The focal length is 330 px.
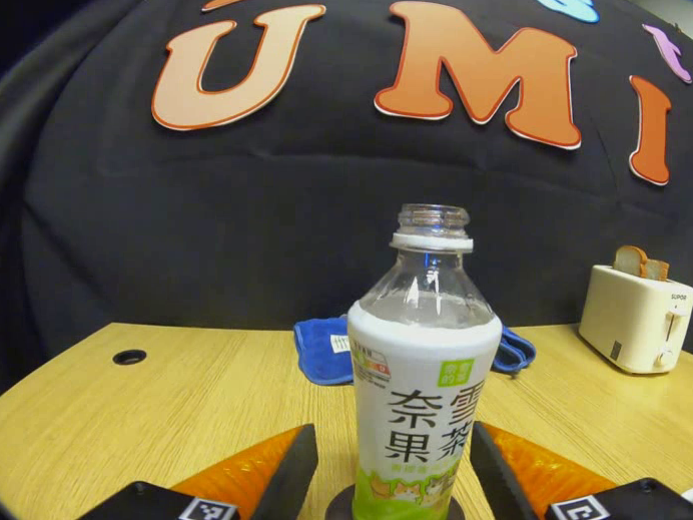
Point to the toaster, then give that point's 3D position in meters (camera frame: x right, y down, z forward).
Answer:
(636, 317), at (0.439, 0.084, 0.333)

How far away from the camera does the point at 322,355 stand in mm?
424

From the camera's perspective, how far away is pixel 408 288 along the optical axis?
0.109 metres

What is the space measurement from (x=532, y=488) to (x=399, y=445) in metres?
0.055

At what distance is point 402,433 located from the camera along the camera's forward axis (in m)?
0.101

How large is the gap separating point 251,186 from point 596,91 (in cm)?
70.4

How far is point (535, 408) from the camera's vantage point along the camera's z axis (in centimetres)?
28.6

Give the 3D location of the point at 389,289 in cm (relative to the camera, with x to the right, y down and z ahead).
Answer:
(1.5, 1.2, 11.3)

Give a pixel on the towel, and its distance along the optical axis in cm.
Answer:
(321,350), 43.9 cm

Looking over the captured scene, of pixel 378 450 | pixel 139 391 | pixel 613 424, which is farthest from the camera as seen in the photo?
pixel 139 391

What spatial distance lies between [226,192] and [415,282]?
1.442 feet

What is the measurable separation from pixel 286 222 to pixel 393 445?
42.1cm

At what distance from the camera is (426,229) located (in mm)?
110

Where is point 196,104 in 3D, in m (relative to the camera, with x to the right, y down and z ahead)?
(-0.260, -0.302, 0.440)

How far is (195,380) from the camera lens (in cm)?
35.3

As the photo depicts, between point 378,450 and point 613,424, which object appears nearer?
point 378,450

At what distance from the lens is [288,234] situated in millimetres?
488

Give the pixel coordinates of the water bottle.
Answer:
(420, 402)

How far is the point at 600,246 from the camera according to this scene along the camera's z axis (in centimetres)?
50.3

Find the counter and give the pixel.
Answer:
[131,412]

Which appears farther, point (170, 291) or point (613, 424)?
point (170, 291)
